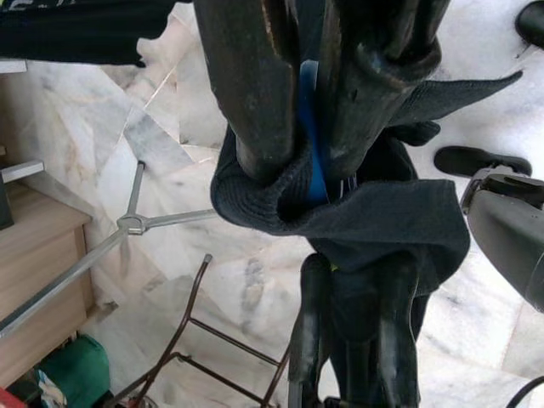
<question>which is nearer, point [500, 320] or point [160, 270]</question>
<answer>point [500, 320]</answer>
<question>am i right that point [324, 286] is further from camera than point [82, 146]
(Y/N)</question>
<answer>N</answer>
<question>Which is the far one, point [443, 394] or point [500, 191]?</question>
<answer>point [443, 394]</answer>
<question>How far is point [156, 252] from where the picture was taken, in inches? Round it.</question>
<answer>49</answer>
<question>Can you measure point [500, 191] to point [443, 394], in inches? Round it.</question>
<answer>35</answer>
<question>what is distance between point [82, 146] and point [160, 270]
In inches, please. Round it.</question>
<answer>20</answer>
